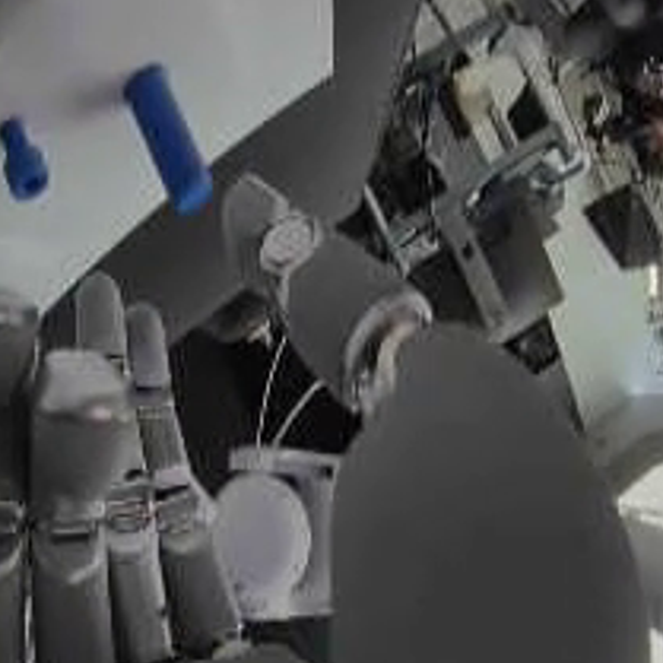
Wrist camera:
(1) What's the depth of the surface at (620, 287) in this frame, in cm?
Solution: 287.3
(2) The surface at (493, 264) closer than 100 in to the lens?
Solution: yep
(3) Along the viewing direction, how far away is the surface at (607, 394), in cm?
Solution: 299.5
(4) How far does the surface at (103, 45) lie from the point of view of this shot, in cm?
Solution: 11.1
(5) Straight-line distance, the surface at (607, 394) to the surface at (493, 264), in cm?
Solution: 244.0
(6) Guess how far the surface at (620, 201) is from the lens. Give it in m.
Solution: 2.532
